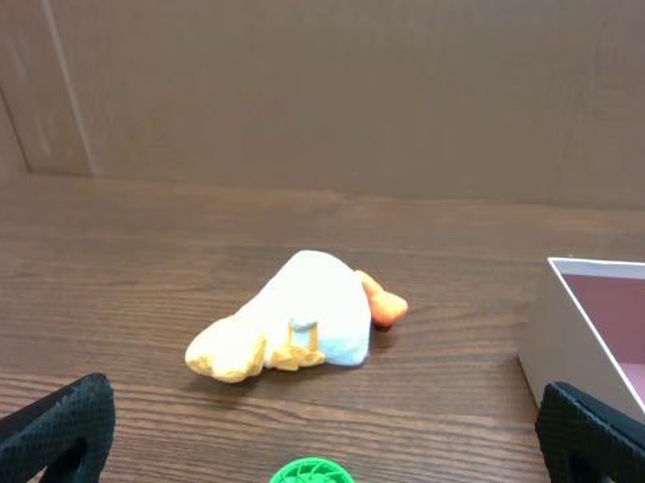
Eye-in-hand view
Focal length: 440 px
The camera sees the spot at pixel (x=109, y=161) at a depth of 64.1 centimetres.
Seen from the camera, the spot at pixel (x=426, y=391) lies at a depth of 31.1 centimetres.
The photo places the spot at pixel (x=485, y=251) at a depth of 48.1 centimetres.
